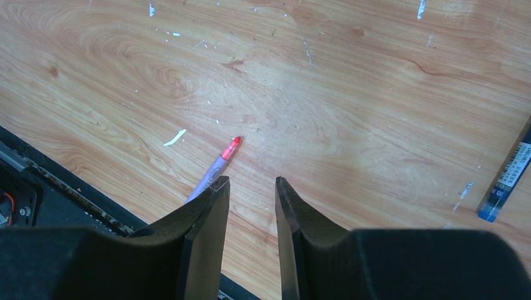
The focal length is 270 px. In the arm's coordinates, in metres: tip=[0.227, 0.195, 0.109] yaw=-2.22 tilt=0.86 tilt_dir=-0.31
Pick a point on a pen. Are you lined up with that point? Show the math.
Pen: pixel (220, 162)
Going straight down, the gripper lands at: (297, 163)
Gap right in the picture: about -0.072 m
Gap up in the picture: about -0.002 m
Picture right, in the arm's axes = (cos(yaw), sin(yaw)) = (cos(-2.22), sin(-2.22)) = (-0.605, -0.797)
Picture up, in the arm's axes = (-sin(yaw), cos(yaw)) = (0.797, -0.605)
Move = gap right * picture right + gap up * picture up = -0.072 * (-0.605, -0.797) + (-0.002) * (0.797, -0.605) = (0.042, 0.059) m
Target = tip + move = (0.227, 0.195) + (0.042, 0.059) = (0.269, 0.254) m
Distance to move = sqrt(0.042^2 + 0.059^2) = 0.072 m
Lined up (within 0.02 m)? 0.072 >= 0.02, so no
